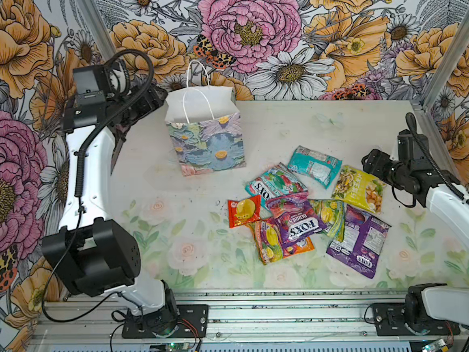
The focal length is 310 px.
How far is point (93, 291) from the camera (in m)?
0.470
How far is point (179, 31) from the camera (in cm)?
103.4
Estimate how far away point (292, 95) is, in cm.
126.5
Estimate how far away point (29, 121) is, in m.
0.735
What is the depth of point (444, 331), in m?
0.739
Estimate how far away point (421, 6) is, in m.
0.972
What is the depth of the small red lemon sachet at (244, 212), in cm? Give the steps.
Opposite edges: (227, 214), (261, 209)
Actual span: about 10.3 cm
Apparent span = sqrt((261 - 227)^2 + (214 - 209)^2) = 34 px
Distance from the camera = focal length * actual span / apparent span = 310 * 10.3 / 34 = 93.9 cm
